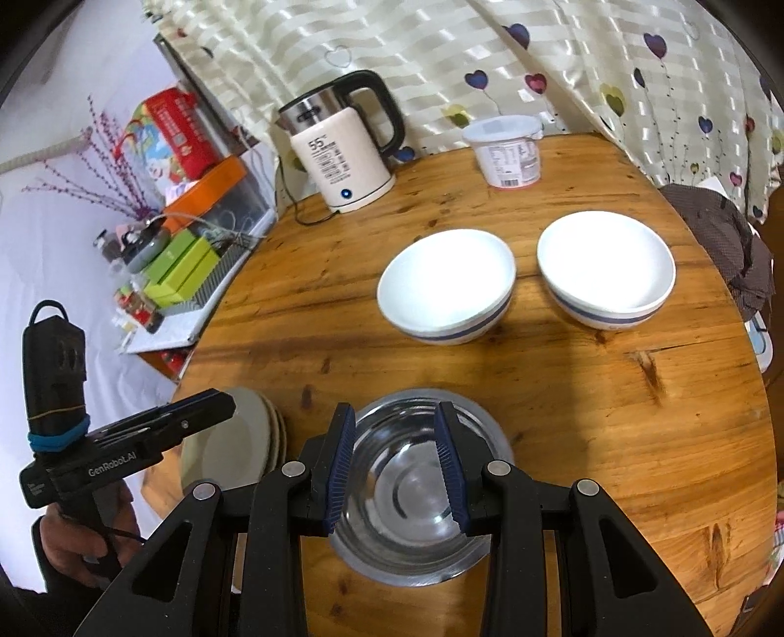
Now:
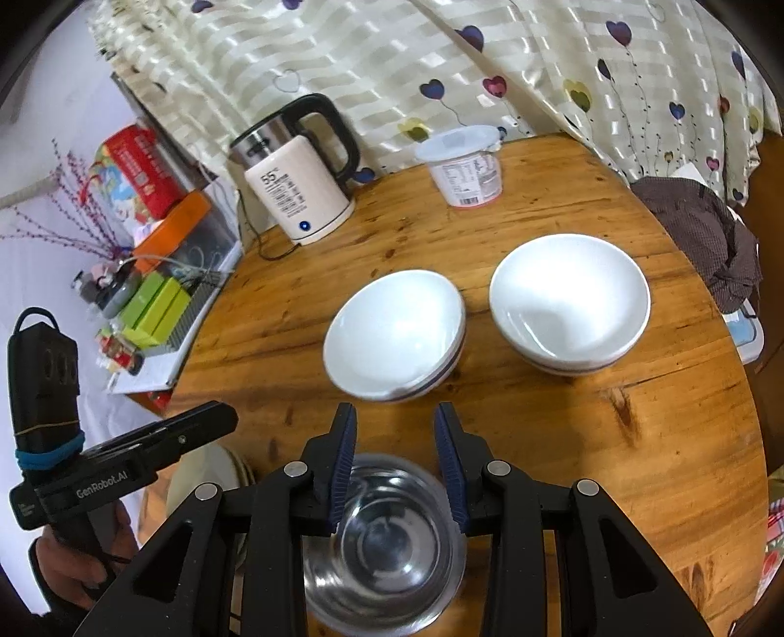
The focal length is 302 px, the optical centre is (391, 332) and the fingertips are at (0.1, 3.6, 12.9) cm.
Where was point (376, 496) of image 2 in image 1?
[418, 438]
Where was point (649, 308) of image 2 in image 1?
[672, 284]
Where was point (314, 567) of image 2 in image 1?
[346, 510]
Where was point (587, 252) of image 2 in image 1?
[621, 228]
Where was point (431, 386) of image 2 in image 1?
[477, 334]
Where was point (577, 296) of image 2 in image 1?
[612, 266]
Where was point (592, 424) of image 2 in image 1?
[622, 380]
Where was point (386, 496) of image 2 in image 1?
[427, 439]
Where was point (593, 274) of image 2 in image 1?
[626, 247]
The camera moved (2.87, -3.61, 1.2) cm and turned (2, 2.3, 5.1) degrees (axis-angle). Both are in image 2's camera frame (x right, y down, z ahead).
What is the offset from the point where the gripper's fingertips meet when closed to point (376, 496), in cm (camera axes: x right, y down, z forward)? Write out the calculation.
In image 1: (418, 438)
Lens distortion: too large to triangulate
Estimated depth ≈ 19.5 cm
Right of the camera ≈ -1.1 cm
Down from the camera ≈ 11.9 cm
Offset = (right, down, depth) - fingertips = (-1.1, 11.9, 19.5) - (0.1, 3.6, 12.9) = (-1.2, 8.3, 6.6) cm
Would the fingertips close on that exact spot? no
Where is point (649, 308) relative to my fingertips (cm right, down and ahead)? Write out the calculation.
In image 1: (672, 284)
Lens distortion: too large to triangulate
Estimated depth ≈ 13.0 cm
Right of the camera ≈ 15.3 cm
Down from the camera ≈ -1.4 cm
Offset = (right, down, depth) - fingertips = (15.3, -1.4, 13.0) - (0.1, 3.6, 12.9) = (15.2, -5.0, 0.1) cm
Would the fingertips close on that exact spot? no
